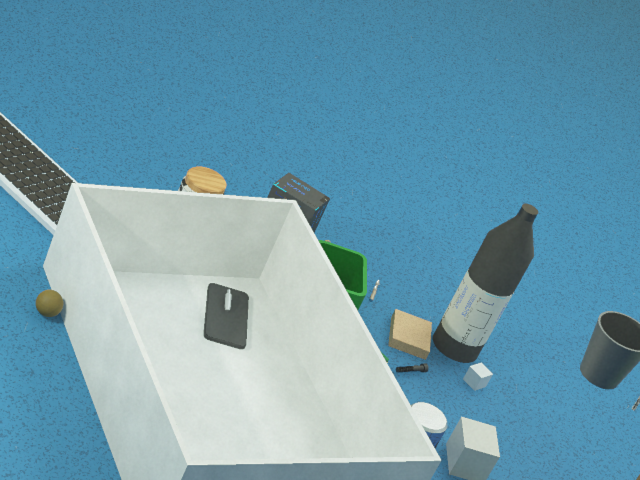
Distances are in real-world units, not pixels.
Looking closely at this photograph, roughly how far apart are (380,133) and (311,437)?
1.031 meters

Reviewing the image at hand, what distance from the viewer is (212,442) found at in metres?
2.372

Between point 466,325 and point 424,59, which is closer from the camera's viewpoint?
point 466,325

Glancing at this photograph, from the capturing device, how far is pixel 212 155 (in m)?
3.023

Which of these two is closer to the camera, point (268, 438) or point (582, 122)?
point (268, 438)

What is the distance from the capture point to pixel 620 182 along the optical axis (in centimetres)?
357.2

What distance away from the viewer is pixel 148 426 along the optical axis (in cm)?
217.6

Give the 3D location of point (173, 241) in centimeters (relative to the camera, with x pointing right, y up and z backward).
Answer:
(-24.2, -0.2, -262.2)

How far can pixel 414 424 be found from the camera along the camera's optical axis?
2.314m

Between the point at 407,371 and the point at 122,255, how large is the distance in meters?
0.519

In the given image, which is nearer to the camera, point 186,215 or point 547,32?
point 186,215

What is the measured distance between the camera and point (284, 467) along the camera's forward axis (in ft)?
7.026

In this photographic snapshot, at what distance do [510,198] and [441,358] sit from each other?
65.4cm

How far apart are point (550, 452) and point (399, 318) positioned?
0.350 m

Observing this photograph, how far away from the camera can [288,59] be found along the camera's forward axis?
135.92 inches

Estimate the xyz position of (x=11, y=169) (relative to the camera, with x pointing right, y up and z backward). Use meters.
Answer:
(-0.527, 0.121, -2.715)

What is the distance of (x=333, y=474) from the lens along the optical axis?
219.2 cm
